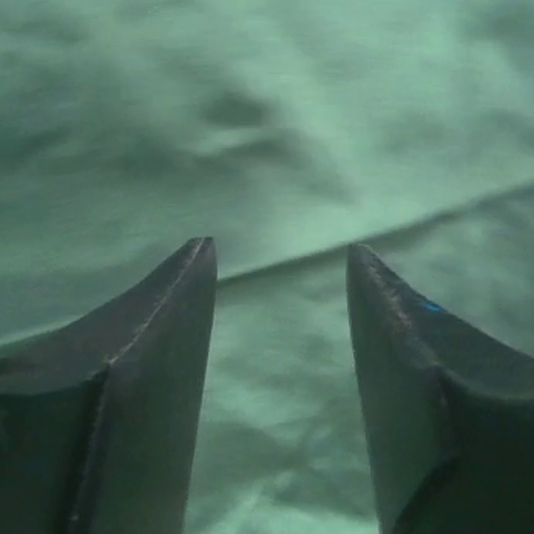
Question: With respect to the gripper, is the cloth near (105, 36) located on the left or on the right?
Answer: left

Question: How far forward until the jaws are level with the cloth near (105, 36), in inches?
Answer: 1.8

